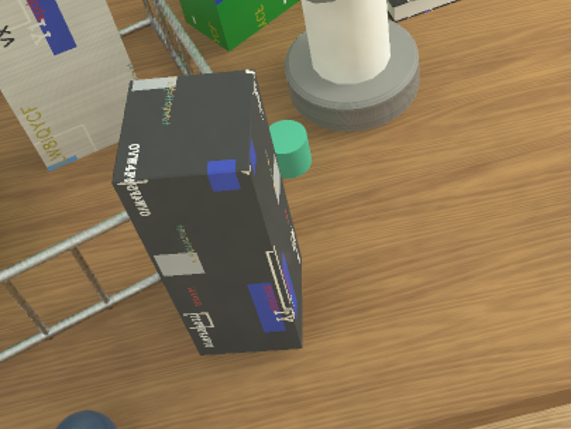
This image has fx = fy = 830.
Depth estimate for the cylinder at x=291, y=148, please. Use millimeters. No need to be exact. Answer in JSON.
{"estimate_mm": 631}
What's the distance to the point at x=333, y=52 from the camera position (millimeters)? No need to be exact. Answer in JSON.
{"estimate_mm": 630}
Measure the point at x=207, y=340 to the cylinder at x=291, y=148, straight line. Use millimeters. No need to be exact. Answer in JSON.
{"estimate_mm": 161}
